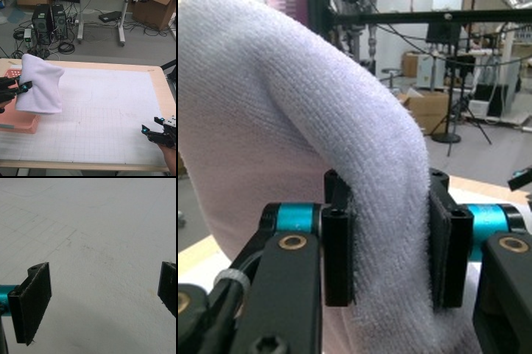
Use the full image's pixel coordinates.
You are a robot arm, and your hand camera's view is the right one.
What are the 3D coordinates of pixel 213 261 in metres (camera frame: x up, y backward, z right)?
(-0.122, -0.456, -0.202)

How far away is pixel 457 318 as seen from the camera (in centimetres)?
8.7

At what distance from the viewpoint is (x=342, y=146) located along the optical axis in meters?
0.087

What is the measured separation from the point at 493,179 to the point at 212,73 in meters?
2.300

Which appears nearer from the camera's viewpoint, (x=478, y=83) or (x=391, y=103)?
(x=391, y=103)

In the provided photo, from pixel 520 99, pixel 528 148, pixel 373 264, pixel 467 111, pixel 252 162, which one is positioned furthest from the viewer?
pixel 520 99

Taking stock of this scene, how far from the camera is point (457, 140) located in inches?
111.43

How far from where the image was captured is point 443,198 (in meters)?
0.086

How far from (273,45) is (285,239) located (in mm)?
55

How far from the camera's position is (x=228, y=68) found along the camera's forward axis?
9.2cm

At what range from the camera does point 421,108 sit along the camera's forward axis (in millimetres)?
2923

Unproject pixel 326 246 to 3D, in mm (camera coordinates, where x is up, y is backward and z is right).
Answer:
(-17, -78, -7)

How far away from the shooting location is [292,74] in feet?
0.291

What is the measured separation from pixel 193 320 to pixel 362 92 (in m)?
0.069

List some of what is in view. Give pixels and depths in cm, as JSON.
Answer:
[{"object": "towel", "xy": [335, 148], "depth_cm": 8.7}]

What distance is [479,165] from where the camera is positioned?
2367 millimetres

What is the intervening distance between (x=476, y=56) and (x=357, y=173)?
13.259 ft

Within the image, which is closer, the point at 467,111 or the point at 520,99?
the point at 467,111
